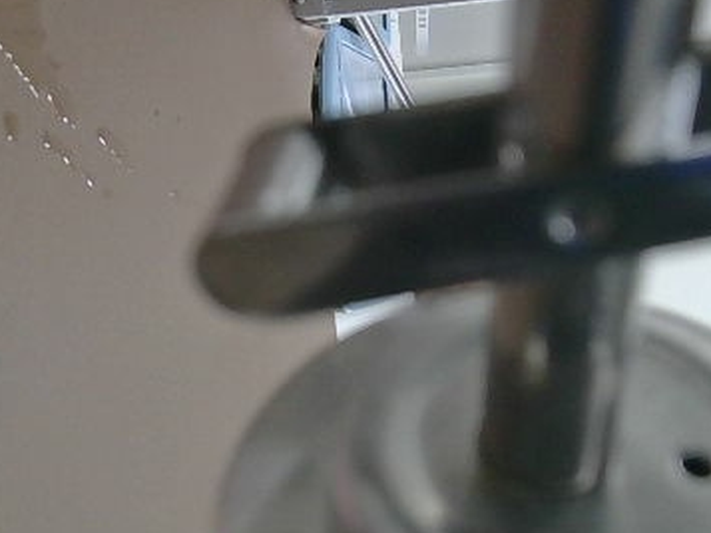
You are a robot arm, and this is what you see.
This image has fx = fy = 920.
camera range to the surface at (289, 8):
60.8 cm
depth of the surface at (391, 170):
13.4 cm
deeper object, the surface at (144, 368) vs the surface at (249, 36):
The surface at (249, 36)
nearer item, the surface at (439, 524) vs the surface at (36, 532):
The surface at (439, 524)
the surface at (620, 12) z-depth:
9.6 cm
